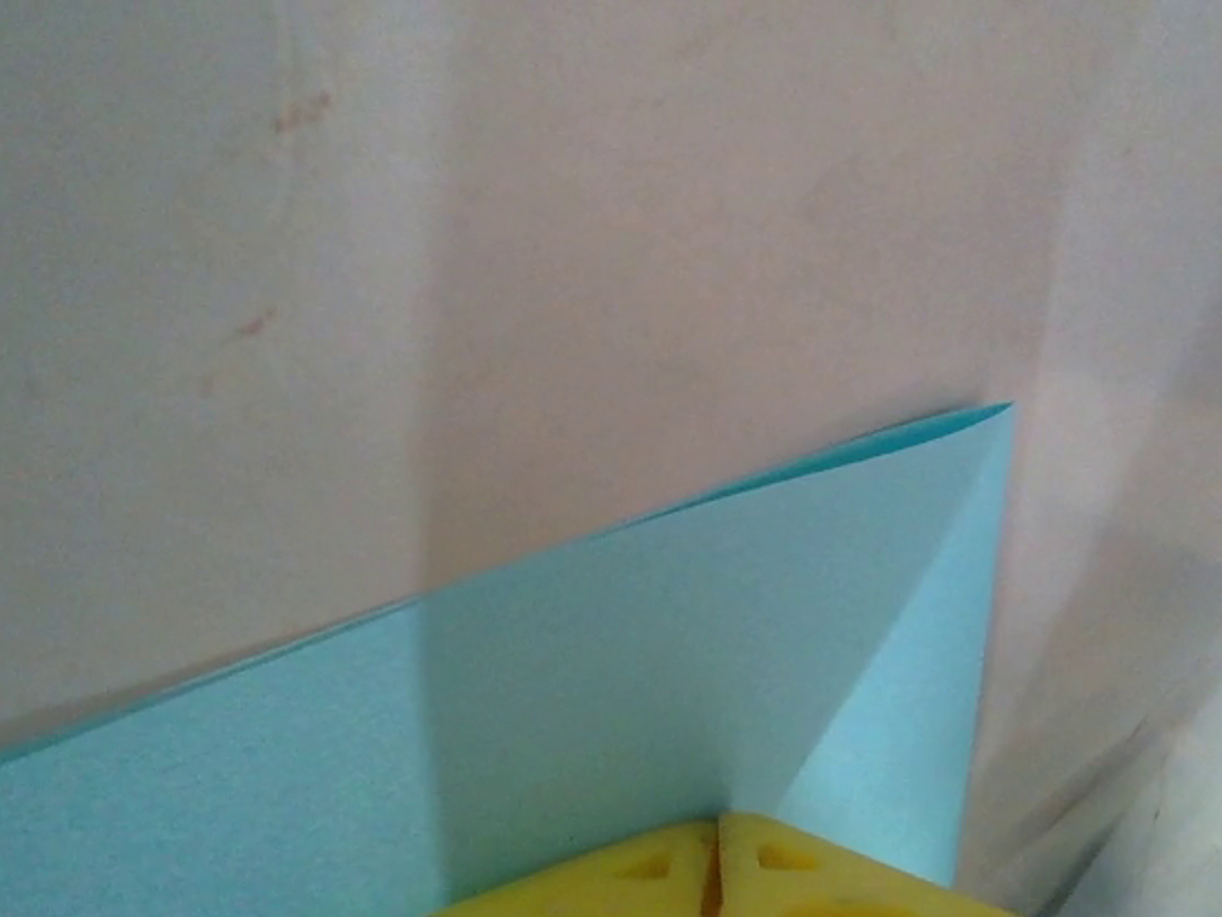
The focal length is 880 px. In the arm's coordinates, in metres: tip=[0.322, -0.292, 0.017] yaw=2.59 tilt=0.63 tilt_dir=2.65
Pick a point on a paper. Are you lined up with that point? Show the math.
Paper: pixel (646, 648)
Going straight down, the gripper lands at: (705, 858)
Offset right in the image ≈ -0.008 m
Offset up in the image ≈ 0.029 m
Image right, in the arm's axes = (cos(yaw), sin(yaw)) = (cos(2.59), sin(2.59)) = (-0.852, 0.524)
Image up, in the arm's axes = (-sin(yaw), cos(yaw)) = (-0.524, -0.852)
Move = offset right · image right + offset up · image up = -0.008 · (-0.852, 0.524) + 0.029 · (-0.524, -0.852) = (-0.008, -0.029) m
Target = tip + move = (0.322, -0.292) + (-0.008, -0.029) = (0.314, -0.321) m
Length of the move = √((-0.008)² + (-0.029)²) = 0.030 m
Lined up (within 0.02 m)? 0.030 ≥ 0.02, so no
